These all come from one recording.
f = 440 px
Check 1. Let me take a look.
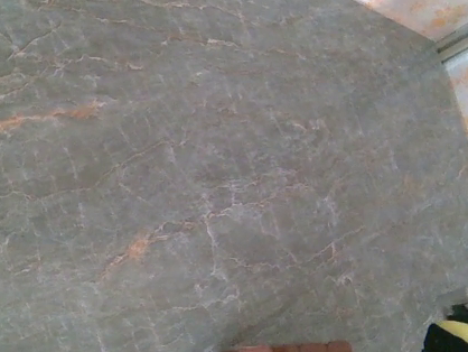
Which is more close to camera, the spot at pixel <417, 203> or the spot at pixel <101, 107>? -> the spot at pixel <101, 107>
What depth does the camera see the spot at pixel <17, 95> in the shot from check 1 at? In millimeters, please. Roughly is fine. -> 270 mm
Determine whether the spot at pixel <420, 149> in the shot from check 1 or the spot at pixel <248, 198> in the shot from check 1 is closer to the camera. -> the spot at pixel <248, 198> in the shot from check 1
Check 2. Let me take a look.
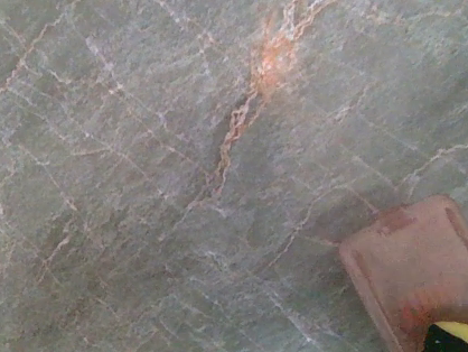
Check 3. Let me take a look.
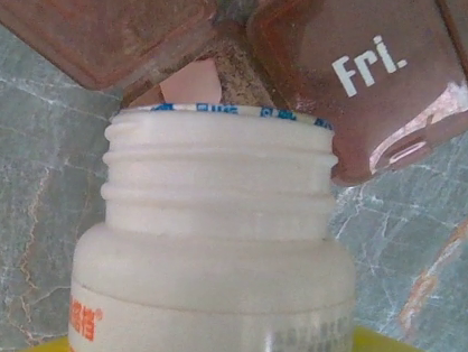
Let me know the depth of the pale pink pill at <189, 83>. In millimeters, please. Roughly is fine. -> 79 mm
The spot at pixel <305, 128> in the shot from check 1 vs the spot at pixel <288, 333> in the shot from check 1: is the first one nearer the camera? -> nope
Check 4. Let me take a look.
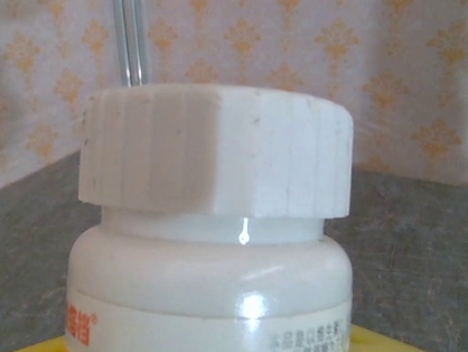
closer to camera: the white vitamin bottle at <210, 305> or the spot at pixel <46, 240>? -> the white vitamin bottle at <210, 305>
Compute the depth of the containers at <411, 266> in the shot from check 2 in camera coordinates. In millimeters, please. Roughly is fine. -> 116 mm
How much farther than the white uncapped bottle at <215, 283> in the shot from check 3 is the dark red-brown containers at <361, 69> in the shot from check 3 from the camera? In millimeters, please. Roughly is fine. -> 23 mm
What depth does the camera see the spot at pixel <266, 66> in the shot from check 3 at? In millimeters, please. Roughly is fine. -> 78 mm
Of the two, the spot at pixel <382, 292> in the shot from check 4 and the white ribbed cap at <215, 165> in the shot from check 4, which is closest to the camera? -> the white ribbed cap at <215, 165> in the shot from check 4
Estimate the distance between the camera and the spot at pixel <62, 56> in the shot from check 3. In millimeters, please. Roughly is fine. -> 65 mm
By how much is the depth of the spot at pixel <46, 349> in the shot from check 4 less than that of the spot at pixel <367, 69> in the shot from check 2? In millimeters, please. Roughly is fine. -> 38 mm
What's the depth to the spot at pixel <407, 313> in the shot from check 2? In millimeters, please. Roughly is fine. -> 117 mm
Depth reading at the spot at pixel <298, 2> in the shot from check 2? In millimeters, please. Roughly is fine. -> 110 mm
